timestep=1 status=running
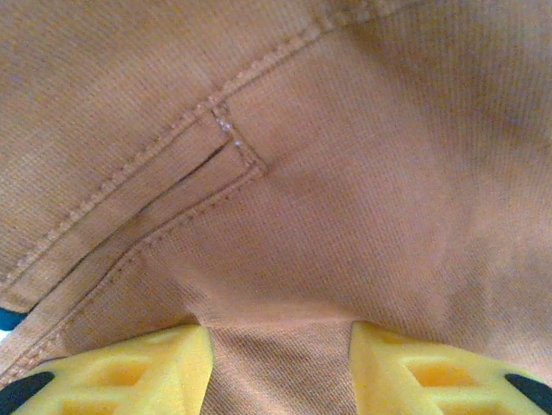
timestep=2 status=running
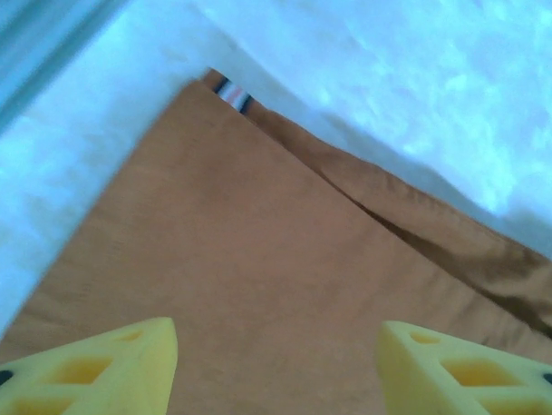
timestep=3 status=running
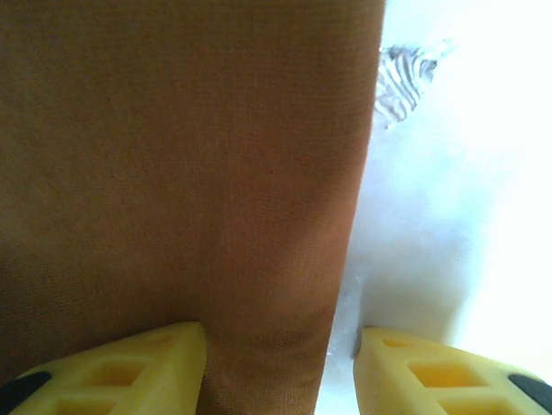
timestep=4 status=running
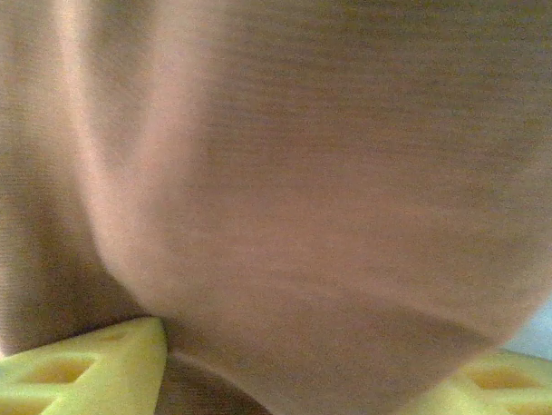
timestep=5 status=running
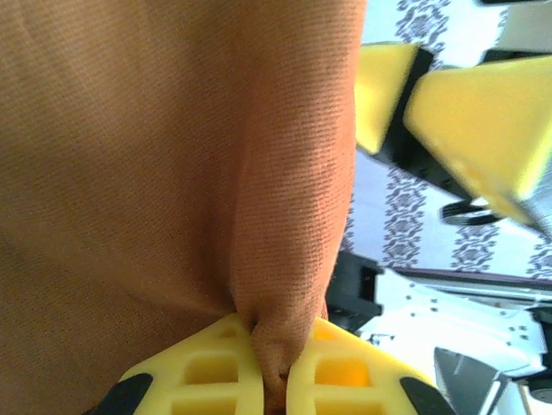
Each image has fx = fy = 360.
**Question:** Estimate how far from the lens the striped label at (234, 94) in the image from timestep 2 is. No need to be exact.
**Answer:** Judging by eye, the striped label at (234, 94) in the image from timestep 2 is 0.20 metres from the camera.

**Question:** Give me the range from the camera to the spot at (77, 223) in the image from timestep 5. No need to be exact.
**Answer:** The distance from the camera to the spot at (77, 223) in the image from timestep 5 is 0.10 metres.

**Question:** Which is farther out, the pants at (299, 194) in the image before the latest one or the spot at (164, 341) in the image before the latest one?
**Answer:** Seen from the camera, of the pants at (299, 194) in the image before the latest one and the spot at (164, 341) in the image before the latest one the further one is the spot at (164, 341) in the image before the latest one.

